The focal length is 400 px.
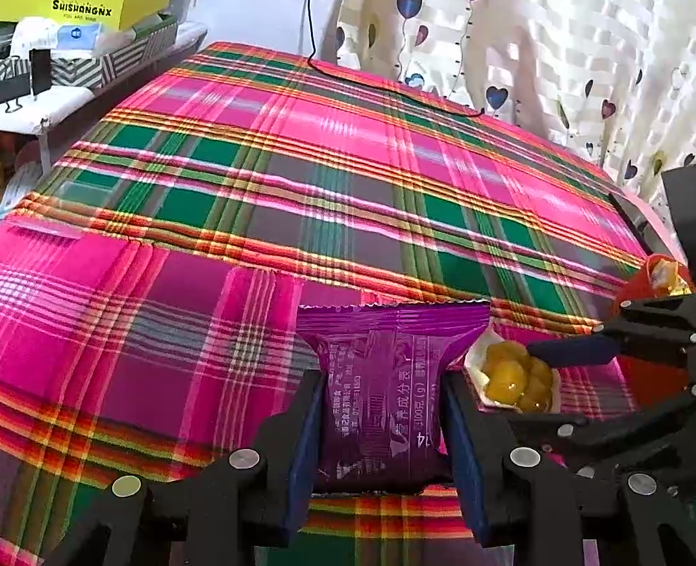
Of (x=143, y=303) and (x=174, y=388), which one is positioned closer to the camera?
(x=174, y=388)

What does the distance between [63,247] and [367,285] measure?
186mm

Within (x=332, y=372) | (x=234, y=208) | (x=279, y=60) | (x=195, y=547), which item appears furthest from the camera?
(x=279, y=60)

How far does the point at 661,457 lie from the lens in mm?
101

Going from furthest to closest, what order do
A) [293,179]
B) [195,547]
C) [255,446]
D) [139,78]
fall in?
[139,78] > [293,179] > [255,446] > [195,547]

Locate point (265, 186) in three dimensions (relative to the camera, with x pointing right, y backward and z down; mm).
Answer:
(-61, -279, -70)

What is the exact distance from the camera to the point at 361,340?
11.5cm

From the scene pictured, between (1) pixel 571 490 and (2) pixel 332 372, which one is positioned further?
(2) pixel 332 372

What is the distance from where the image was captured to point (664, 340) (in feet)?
0.50

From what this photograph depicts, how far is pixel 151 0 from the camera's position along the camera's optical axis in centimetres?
36.5

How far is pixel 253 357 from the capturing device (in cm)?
18.3

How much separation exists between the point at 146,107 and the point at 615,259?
1.706 ft

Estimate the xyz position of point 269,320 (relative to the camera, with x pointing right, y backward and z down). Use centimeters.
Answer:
(-4.0, -20.1, 1.9)

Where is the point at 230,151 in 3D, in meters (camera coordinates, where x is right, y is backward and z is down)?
(-0.095, -0.300, -0.105)

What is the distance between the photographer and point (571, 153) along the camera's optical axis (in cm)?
64.9

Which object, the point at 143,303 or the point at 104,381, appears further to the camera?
the point at 143,303

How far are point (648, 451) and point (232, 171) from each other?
0.30 metres

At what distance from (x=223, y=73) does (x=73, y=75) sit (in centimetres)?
18.8

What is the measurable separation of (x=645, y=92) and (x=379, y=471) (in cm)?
96.4

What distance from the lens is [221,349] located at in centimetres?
18.1

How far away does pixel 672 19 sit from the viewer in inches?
18.98

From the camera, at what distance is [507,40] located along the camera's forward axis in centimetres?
56.0

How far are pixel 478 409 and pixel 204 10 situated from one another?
2.735ft
